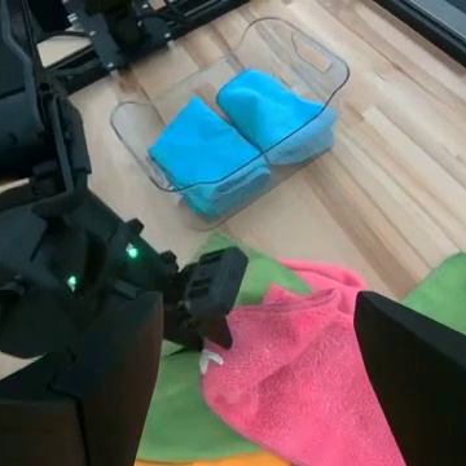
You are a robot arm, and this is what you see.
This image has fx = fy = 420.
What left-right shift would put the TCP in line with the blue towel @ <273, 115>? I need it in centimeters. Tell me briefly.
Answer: Just about 4.9 cm to the right.
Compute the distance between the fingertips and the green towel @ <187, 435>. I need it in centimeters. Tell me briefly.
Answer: I estimate 34.6 cm.
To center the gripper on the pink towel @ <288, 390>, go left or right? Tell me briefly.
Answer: Right.
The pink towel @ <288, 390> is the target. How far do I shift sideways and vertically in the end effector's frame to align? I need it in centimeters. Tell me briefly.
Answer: You'd move 4.8 cm to the right and 21.6 cm down.
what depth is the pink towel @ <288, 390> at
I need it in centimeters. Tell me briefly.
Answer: The pink towel @ <288, 390> sits about 39.0 cm away.
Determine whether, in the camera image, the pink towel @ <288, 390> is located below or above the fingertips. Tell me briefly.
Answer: The pink towel @ <288, 390> appears below the fingertips in the camera image.
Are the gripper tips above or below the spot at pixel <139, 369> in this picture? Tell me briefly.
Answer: In the picture, the gripper tips are above the spot at pixel <139, 369>.
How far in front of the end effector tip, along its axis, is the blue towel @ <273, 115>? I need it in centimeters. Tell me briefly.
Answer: That'd be 44.1 cm.
